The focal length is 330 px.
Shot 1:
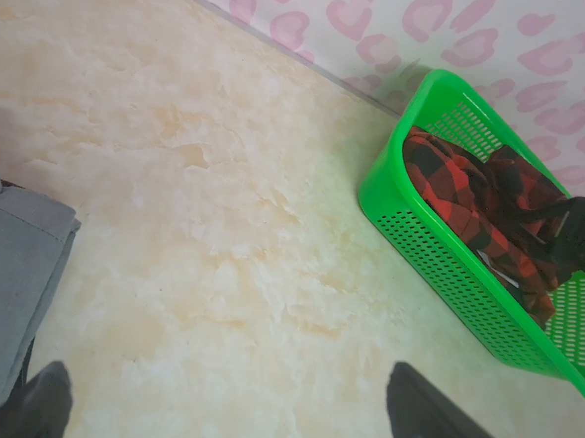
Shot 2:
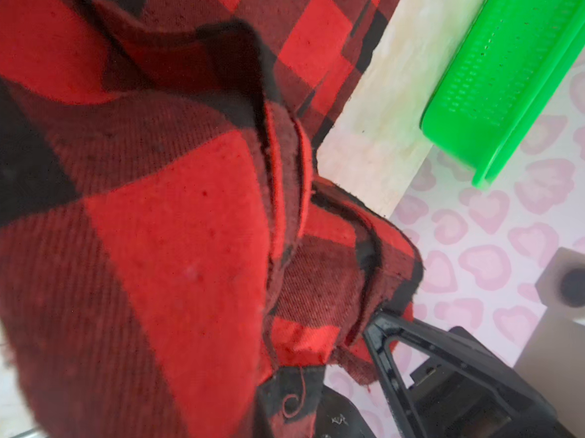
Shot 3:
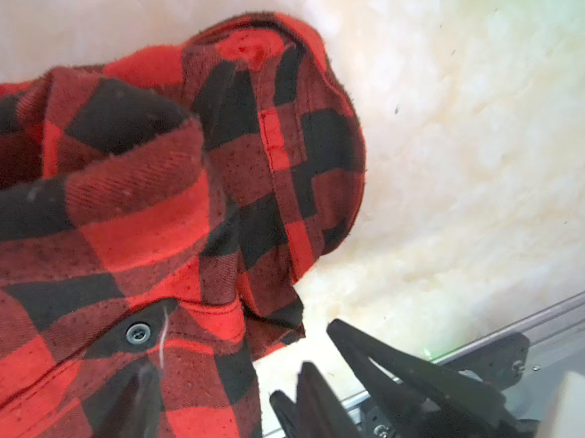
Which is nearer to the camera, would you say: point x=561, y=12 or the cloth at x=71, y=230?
the cloth at x=71, y=230
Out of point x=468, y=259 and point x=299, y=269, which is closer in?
point x=299, y=269
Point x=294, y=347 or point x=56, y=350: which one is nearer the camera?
point x=56, y=350
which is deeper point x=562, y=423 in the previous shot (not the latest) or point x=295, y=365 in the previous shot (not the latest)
point x=562, y=423 in the previous shot (not the latest)
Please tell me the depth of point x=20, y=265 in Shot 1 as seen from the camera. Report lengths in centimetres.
18.7 centimetres
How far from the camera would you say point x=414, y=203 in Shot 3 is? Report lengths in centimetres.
28.0 centimetres
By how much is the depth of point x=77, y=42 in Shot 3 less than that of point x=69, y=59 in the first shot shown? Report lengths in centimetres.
15.7 centimetres
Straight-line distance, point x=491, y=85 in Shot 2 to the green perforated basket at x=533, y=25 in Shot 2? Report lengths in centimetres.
6.5 centimetres
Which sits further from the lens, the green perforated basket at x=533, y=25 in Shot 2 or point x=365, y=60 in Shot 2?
the green perforated basket at x=533, y=25 in Shot 2
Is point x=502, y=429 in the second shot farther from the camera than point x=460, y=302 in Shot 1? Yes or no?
no
